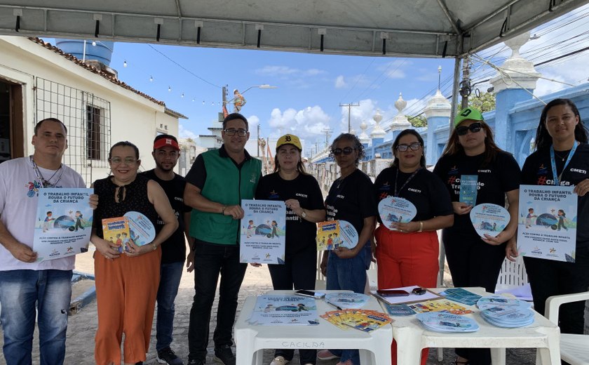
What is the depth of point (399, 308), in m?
1.91
